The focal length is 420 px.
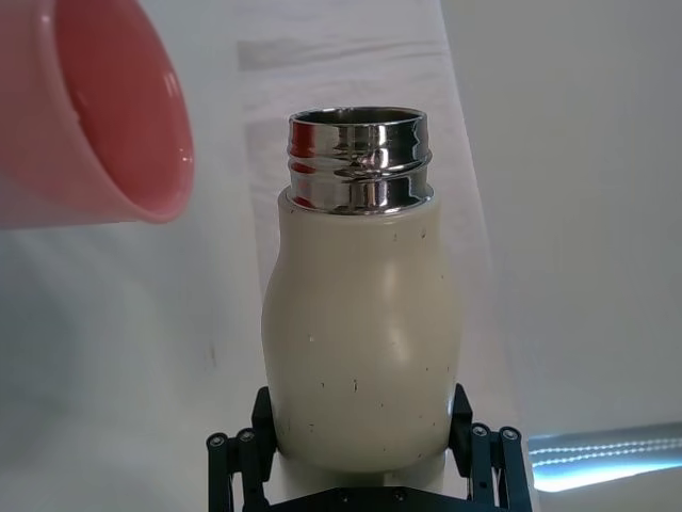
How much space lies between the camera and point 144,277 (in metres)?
0.261

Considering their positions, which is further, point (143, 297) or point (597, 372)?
point (597, 372)

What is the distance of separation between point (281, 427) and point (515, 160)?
0.617 metres

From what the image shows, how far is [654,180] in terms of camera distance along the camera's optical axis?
65.8 cm

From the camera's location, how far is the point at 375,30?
0.639 meters

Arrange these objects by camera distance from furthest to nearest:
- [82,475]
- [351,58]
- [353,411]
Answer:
[351,58] > [82,475] > [353,411]

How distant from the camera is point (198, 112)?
396 mm

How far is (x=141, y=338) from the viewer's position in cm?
24.7

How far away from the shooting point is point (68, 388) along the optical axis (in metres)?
0.184

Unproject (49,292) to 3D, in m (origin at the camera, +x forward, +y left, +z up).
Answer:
(0.182, 0.129, -0.013)

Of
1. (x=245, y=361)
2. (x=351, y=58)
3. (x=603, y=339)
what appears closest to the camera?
(x=245, y=361)

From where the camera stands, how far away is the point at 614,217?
0.660 metres

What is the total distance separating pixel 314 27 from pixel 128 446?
63.1 centimetres

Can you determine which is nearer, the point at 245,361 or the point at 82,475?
the point at 82,475

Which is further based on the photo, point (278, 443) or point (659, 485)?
point (659, 485)

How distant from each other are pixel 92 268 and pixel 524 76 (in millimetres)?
666

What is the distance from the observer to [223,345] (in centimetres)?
37.6

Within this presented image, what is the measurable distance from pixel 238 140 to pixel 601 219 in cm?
56.3

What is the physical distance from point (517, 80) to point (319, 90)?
309 mm

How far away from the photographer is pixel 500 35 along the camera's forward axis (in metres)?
0.652

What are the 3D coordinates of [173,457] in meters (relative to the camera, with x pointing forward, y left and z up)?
(0.261, 0.108, -0.122)

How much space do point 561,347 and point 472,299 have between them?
0.246 metres

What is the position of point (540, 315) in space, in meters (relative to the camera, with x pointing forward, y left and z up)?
(0.681, -0.319, -0.085)
